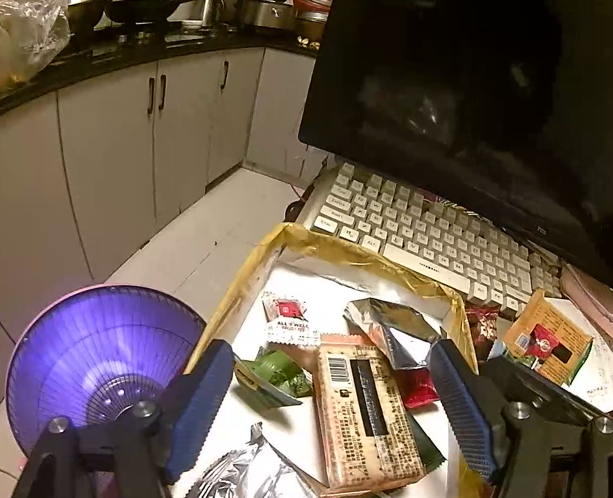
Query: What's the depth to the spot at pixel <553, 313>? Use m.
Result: Approx. 0.258 m.
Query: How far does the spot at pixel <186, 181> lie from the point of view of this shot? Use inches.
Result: Approx. 51.7 in.
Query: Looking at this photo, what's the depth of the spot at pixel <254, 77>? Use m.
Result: Approx. 1.417 m.
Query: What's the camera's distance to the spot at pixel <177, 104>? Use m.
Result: Approx. 1.023 m.
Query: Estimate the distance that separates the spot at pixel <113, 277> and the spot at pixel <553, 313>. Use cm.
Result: Approx. 125.3 cm.
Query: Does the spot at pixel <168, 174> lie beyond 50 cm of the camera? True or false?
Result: True.
